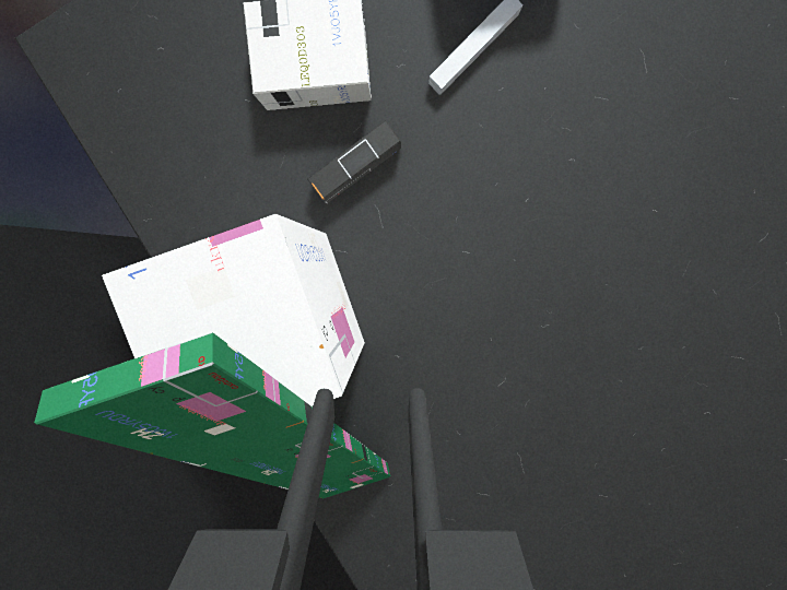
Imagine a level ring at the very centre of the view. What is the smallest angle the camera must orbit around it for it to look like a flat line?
around 85 degrees
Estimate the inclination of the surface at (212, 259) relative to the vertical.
around 90 degrees
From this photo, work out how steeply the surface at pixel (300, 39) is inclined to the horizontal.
around 0 degrees
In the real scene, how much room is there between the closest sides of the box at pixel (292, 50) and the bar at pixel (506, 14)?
around 4.0 cm
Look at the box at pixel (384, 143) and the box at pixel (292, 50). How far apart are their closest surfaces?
around 2.1 cm
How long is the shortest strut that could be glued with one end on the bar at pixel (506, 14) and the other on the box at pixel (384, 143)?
around 4.2 cm
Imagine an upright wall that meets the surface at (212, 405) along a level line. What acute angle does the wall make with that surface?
around 38 degrees
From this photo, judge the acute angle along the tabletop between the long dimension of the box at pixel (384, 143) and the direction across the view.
around 36 degrees
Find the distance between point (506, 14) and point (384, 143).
around 11.6 cm
